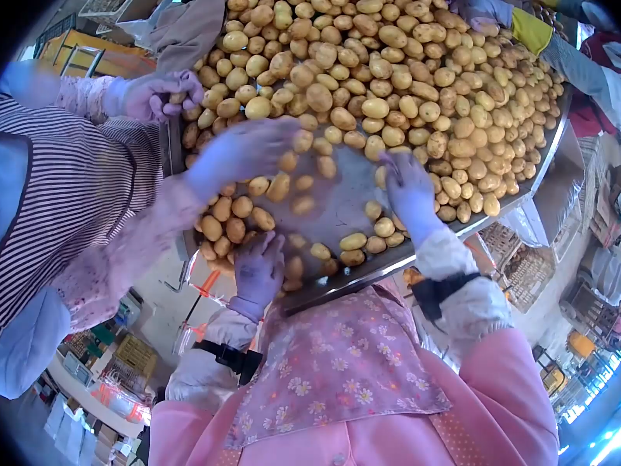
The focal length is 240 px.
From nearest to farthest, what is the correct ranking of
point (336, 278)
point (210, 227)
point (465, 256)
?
point (465, 256)
point (210, 227)
point (336, 278)

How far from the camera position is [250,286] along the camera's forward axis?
41.5cm

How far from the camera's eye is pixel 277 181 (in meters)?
0.444

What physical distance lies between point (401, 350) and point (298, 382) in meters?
0.138

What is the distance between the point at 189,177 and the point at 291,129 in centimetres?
15.6

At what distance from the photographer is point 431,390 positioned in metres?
0.190

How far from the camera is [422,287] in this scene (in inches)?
13.28

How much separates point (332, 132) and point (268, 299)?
0.335 metres

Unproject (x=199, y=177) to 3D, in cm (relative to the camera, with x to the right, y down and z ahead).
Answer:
(-14.1, -7.1, 27.5)

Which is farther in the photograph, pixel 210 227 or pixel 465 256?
pixel 210 227

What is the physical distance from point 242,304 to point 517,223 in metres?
0.808

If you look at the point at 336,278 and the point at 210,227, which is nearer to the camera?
the point at 210,227

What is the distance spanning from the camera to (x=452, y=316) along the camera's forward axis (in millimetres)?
288

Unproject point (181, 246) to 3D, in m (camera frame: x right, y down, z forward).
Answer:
(-0.263, 0.025, 0.433)

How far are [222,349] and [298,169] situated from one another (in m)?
0.367

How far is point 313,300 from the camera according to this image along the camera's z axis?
0.497 m

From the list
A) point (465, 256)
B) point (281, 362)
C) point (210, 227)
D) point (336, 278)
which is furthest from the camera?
point (336, 278)

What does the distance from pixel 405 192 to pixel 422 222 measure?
5.4 centimetres

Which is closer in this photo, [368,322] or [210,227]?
[368,322]

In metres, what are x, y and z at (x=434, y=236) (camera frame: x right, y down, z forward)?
(0.189, 0.003, 0.329)

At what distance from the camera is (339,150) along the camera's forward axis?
452mm

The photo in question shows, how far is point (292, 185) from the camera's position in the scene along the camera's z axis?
47.8 cm

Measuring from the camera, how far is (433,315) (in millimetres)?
324
